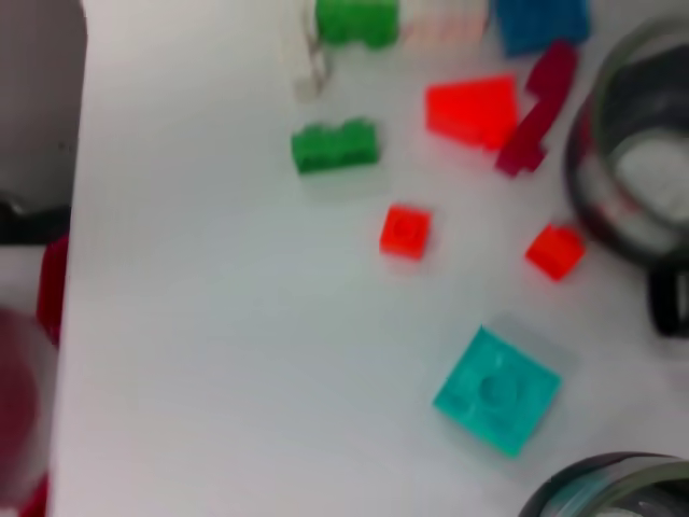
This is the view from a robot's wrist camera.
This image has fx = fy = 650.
To grasp the blue block located at (498, 392), the gripper must open about 3.1 cm.
The camera sees the blue block located at (498, 392) at a depth of 21.5 cm.
The red block located at (407, 225) measures 1.6 cm across.
The z-distance from the camera to the red block located at (407, 225) is 23.7 cm.
